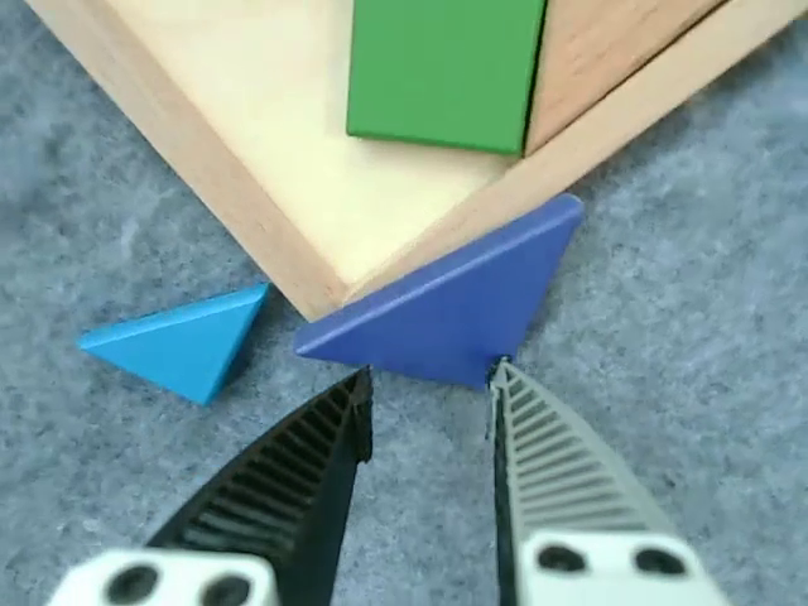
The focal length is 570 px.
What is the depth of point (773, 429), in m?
0.140
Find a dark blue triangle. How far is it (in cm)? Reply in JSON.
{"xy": [442, 309], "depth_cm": 12.1}
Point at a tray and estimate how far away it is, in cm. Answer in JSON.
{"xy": [178, 128], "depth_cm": 11.9}
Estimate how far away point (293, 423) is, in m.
0.108
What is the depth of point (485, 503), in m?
0.153
